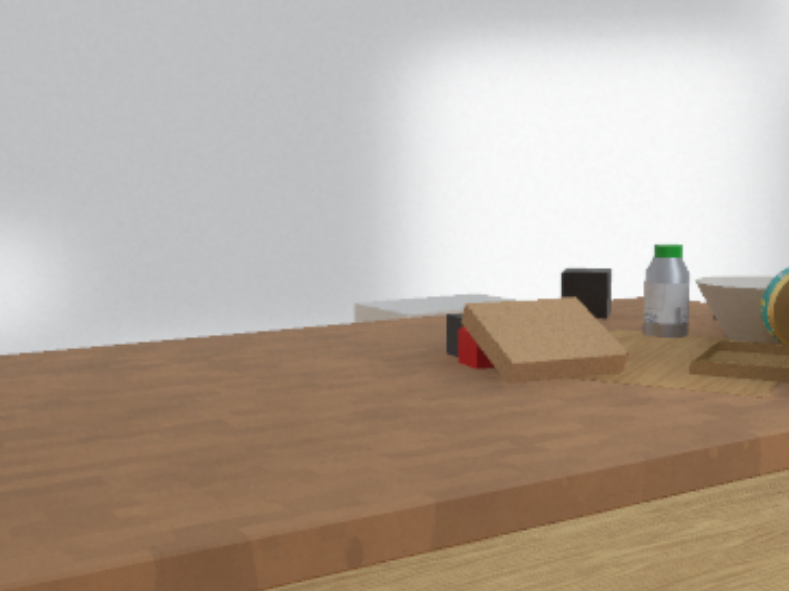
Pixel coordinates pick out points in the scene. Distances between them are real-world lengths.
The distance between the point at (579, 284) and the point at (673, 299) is 16.7 cm.
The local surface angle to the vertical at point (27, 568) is 89°.
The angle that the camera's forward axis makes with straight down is 83°.
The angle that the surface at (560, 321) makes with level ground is 26°.
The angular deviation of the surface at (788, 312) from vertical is 0°.
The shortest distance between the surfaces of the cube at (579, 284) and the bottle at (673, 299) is 10.2 cm.
